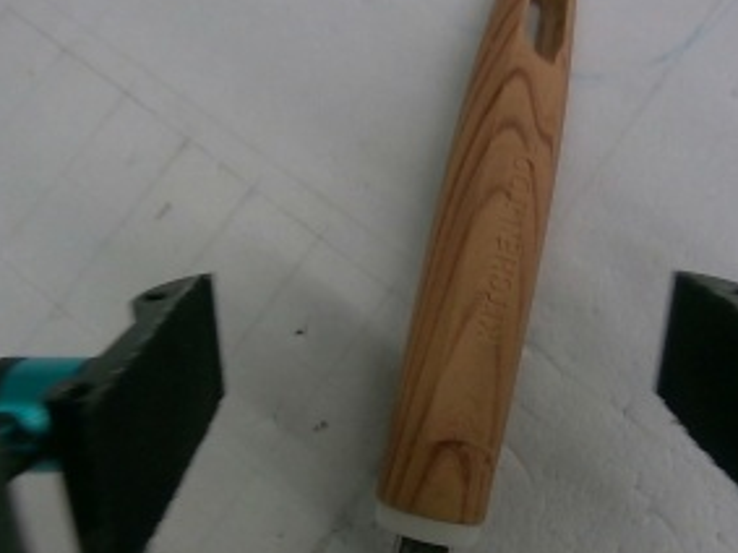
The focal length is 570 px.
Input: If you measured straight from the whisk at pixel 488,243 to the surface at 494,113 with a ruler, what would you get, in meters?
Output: 0.026 m
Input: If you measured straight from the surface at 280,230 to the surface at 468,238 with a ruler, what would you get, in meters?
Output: 0.044 m
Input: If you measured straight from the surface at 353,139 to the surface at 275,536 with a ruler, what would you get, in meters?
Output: 0.086 m
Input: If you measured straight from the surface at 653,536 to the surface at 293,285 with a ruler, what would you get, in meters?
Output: 0.090 m
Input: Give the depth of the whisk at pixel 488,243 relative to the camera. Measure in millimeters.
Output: 102 mm
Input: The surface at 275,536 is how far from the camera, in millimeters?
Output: 117 mm
